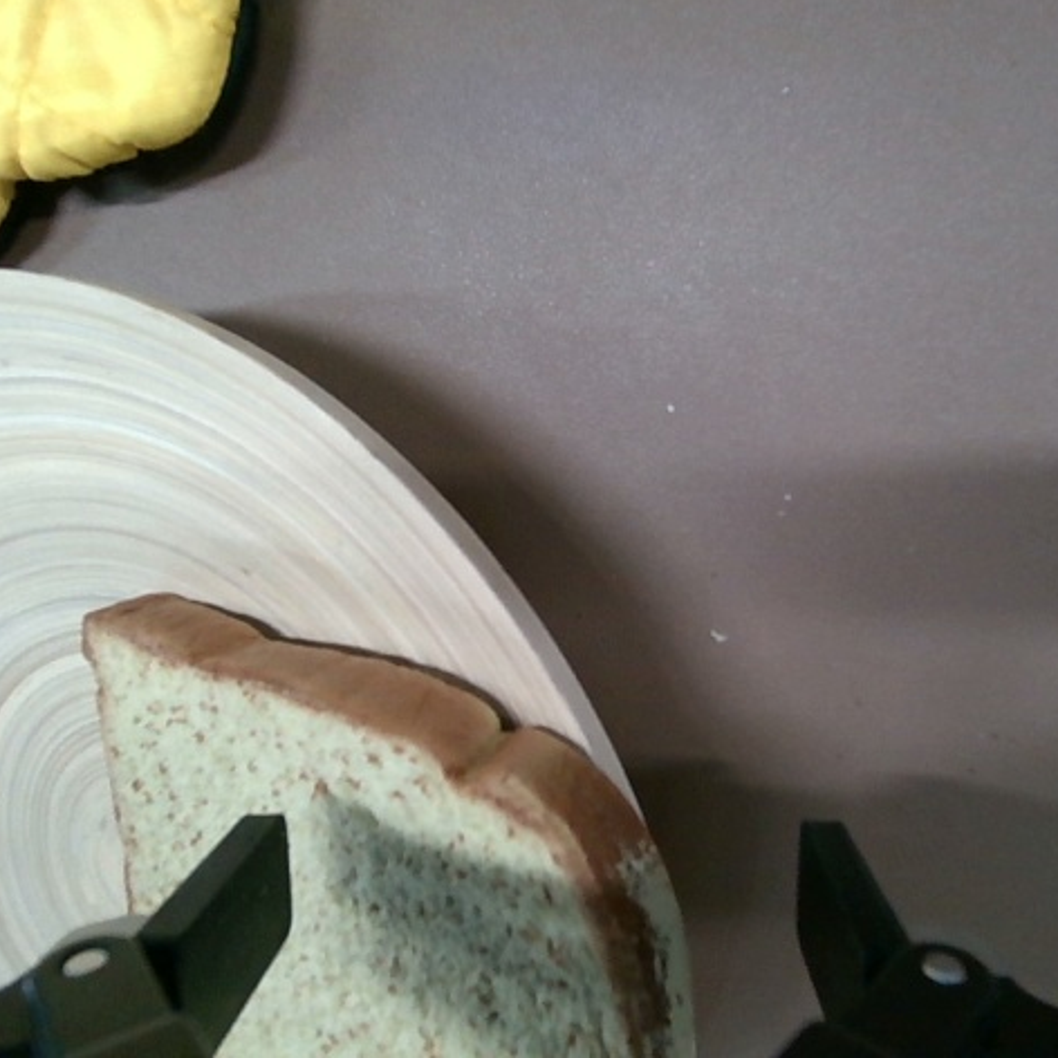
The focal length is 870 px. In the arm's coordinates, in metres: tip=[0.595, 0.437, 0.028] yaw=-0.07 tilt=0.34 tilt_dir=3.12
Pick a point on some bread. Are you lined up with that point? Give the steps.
Bread: pixel (402, 855)
Going straight down, the gripper lands at: (551, 839)
Error right in the image: about -0.013 m
Error up in the image: about 0.011 m
Image right, in the arm's axes = (cos(yaw), sin(yaw)) = (cos(-0.07), sin(-0.07)) = (0.998, -0.070)
Image up, in the arm's axes = (-sin(yaw), cos(yaw)) = (0.070, 0.998)
Move = error right * image right + error up * image up = -0.013 * (0.998, -0.070) + 0.011 * (0.070, 0.998) = (-0.012, 0.012) m
Goal = tip + move = (0.595, 0.437) + (-0.012, 0.012) = (0.583, 0.449) m
Length of the move = sqrt((-0.012)^2 + 0.012^2) = 0.017 m
Lined up (within 0.02 m)? 0.017 < 0.02, so yes
